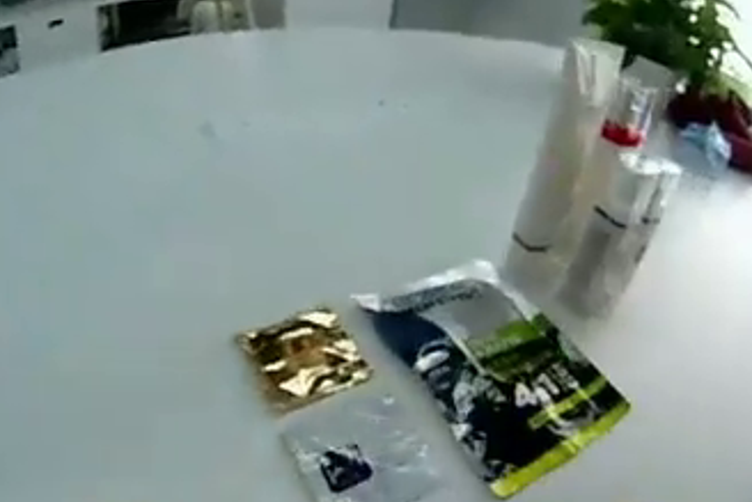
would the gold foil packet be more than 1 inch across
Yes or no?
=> yes
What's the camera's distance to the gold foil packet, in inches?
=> 11 inches
